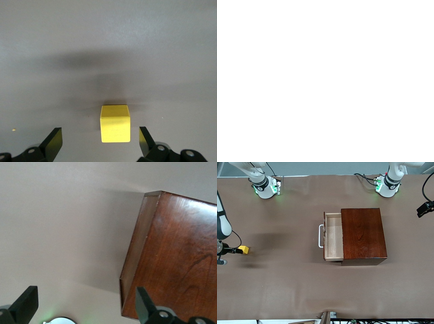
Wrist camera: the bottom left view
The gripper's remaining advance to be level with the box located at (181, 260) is 9.4 in.
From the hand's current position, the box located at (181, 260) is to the right.
